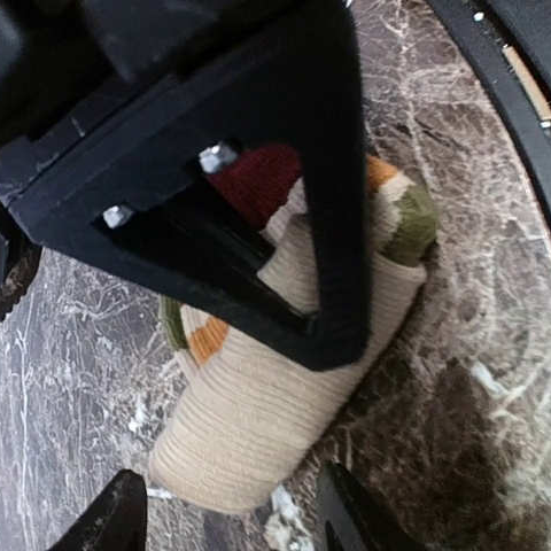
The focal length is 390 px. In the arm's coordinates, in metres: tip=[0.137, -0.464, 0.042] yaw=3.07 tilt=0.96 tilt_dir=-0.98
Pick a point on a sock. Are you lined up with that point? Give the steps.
Sock: at (253, 410)
Where the gripper would land, going straight down: (231, 485)
Error right in the picture ≈ 0.007 m
Error up in the picture ≈ 0.021 m
Picture right, in the arm's axes = (cos(yaw), sin(yaw)) = (cos(3.07), sin(3.07)) = (-0.997, 0.072)
Picture up, in the arm's axes = (-sin(yaw), cos(yaw)) = (-0.072, -0.997)
Move = error right * picture right + error up * picture up = 0.007 * (-0.997, 0.072) + 0.021 * (-0.072, -0.997) = (-0.008, -0.020) m
New position = tip + move = (0.137, -0.464) + (-0.008, -0.020) = (0.129, -0.484) m
Distance to move = sqrt((-0.008)^2 + (-0.020)^2) = 0.022 m
Lined up (within 0.02 m)? 0.022 >= 0.02, so no
